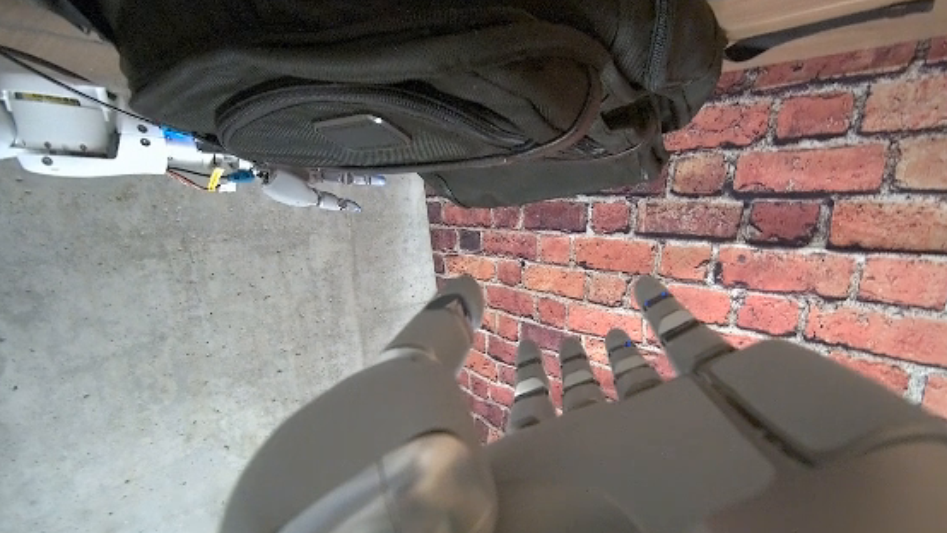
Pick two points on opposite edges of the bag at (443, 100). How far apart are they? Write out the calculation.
Physical span ≈ 41.8 cm
Endpoints: (130, 100), (703, 100)
Apparent span = 703 − 130 = 573 px
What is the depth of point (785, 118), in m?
0.559
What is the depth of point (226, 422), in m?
0.927
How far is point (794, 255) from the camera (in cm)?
57.8
